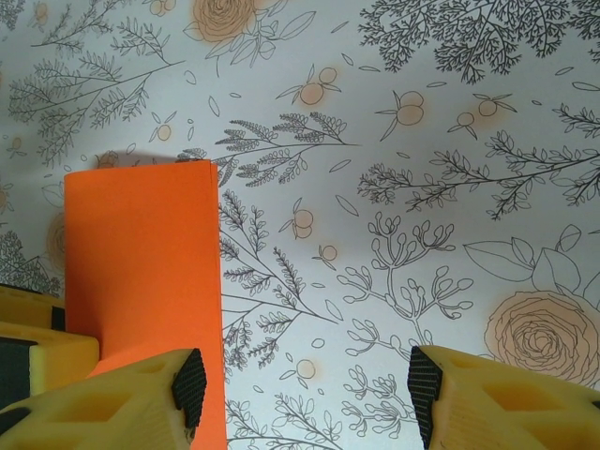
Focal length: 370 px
- camera-to-pixel <447, 364> distance: 7.8cm.
- depth at pixel <510, 276>: 14.1cm.
- nearer item, pixel <256, 314> vs pixel <501, 380>: Pixel <501, 380>.
- pixel <586, 50> depth estimate: 13.6cm.
- viewer distance to pixel <303, 119>: 17.6cm.
- pixel <256, 314> to pixel <303, 119> dist: 9.8cm.
